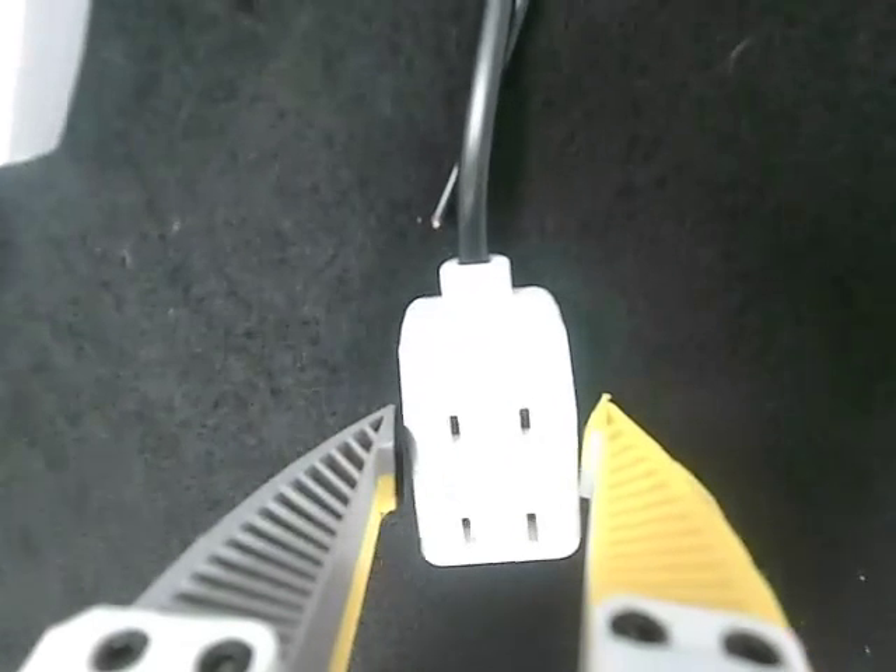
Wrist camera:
To grasp the chunky white plastic connector at [483, 349], what opening width is needed (inches)? Roughly is fine.
1
Work out how long the chunky white plastic connector at [483, 349] is. Use inches. Roughly is fine.
2
